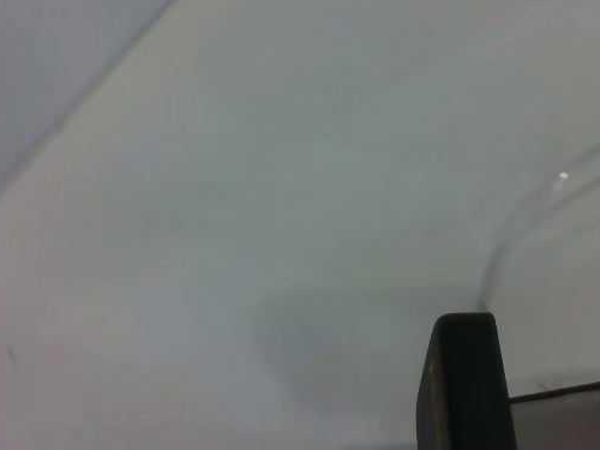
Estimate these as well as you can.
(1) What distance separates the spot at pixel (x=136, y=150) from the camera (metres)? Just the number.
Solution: 0.408
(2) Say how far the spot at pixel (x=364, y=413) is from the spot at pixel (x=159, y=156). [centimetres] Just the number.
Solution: 18.8
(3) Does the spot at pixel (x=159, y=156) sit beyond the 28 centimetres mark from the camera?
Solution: Yes
